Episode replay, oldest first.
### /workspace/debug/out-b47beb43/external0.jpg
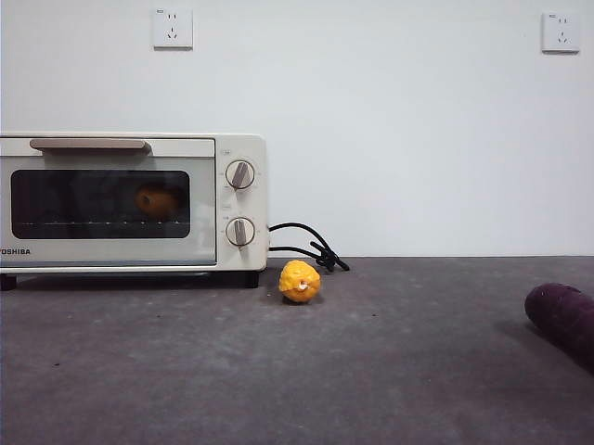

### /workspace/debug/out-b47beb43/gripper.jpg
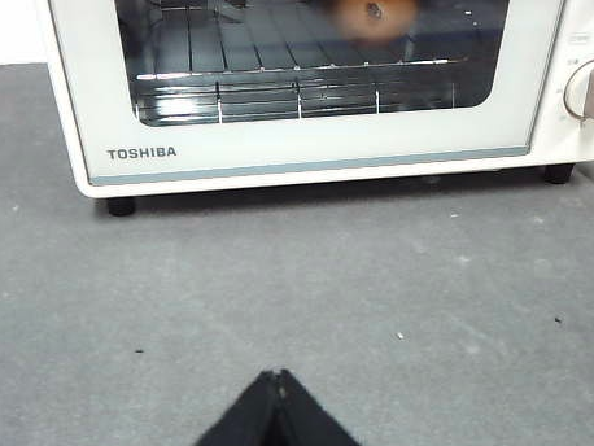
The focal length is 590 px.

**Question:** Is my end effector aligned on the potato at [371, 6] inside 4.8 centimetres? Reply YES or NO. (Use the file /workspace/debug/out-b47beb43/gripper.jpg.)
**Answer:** NO

